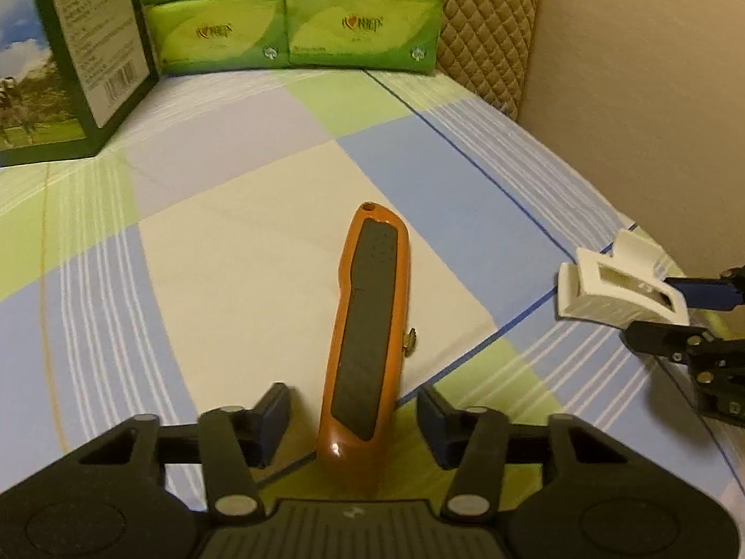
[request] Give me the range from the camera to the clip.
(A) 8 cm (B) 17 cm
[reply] B
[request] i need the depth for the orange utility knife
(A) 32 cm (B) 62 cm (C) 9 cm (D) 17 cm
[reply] D
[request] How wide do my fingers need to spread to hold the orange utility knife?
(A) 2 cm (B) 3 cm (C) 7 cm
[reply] B
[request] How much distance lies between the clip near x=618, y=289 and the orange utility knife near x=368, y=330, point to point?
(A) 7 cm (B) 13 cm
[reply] B
